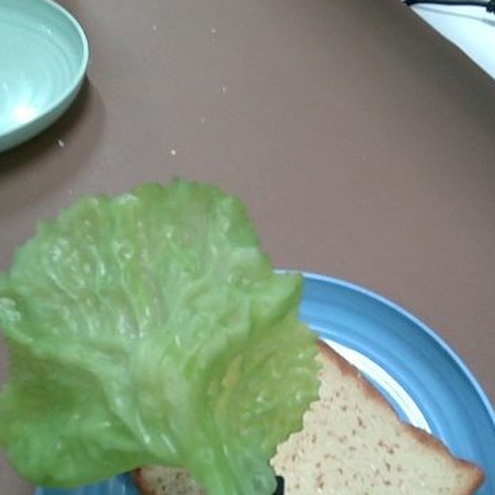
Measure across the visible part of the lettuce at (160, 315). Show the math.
True span ≈ 9.3 cm
Endpoints: (99, 480), (208, 186)
Span in the image = √((208 − 99)² + (480 − 186)²) = 314 px
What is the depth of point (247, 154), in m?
0.363
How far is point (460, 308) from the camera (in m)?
0.312
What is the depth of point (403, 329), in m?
0.268
